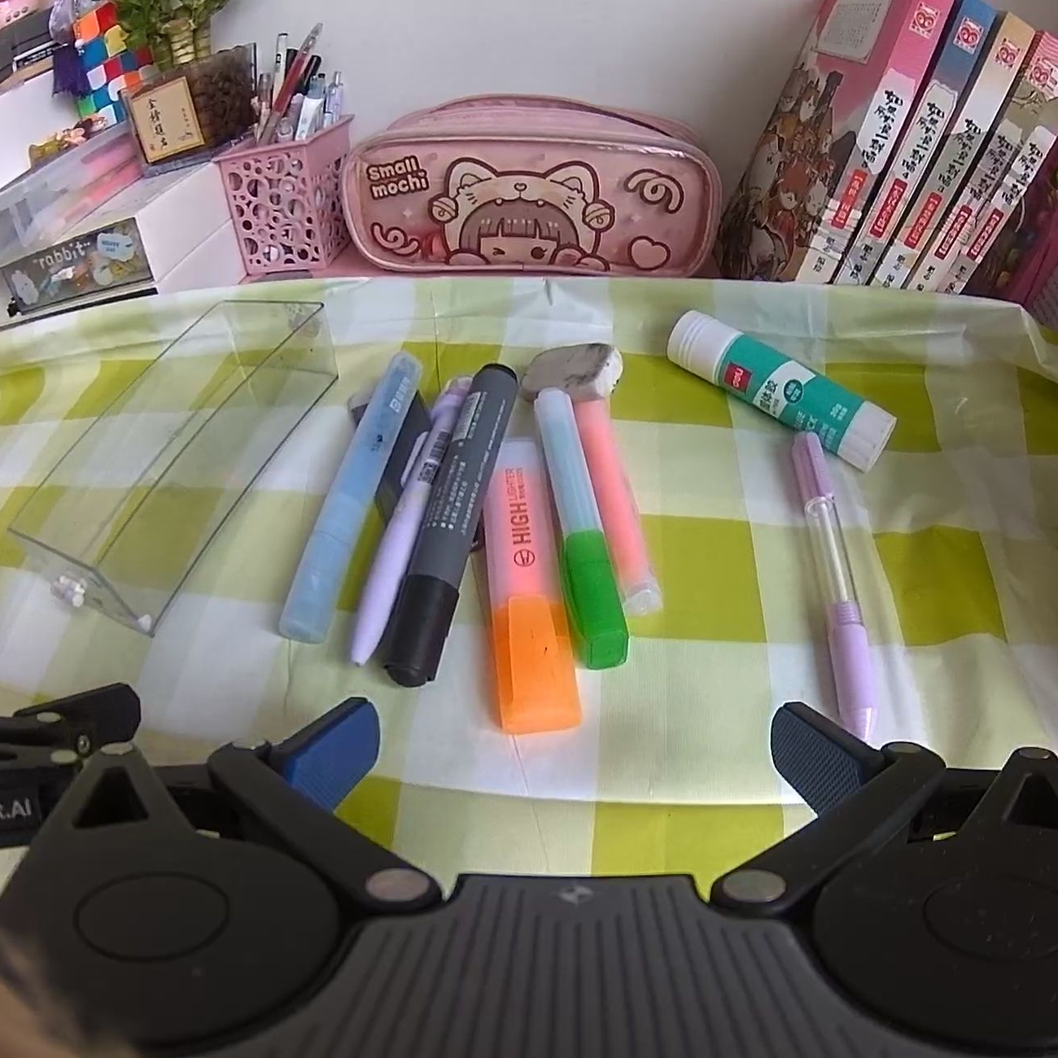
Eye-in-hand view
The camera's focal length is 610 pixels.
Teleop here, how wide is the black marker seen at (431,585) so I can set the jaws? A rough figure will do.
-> 2 centimeters
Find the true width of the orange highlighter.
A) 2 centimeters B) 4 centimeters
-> A)
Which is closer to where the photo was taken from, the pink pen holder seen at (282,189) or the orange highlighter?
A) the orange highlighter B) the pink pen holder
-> A)
